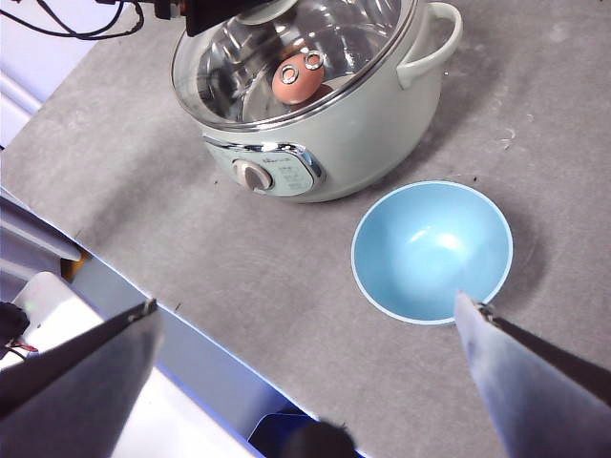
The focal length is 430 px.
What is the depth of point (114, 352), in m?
0.100
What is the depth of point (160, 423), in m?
0.426
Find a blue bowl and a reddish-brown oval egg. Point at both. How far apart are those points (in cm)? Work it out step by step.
Blue bowl: at (433, 239), depth: about 37.9 cm
Reddish-brown oval egg: at (296, 83), depth: about 43.2 cm
Offset in the image plane: about 19.8 cm
Depth offset = 43.2 - 37.9 = 5.3 cm
Total distance = sqrt(offset in the image plane^2 + depth offset^2) = sqrt(19.8^2 + 5.3^2) = 20.5 cm
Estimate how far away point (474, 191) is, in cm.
33.6
